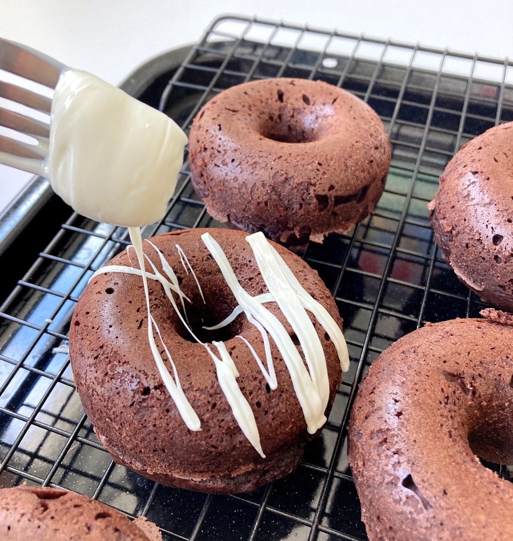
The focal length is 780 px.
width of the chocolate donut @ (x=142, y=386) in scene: 7.2 centimetres.
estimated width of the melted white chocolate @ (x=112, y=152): 3.2 centimetres.
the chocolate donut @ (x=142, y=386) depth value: 20.4 centimetres.
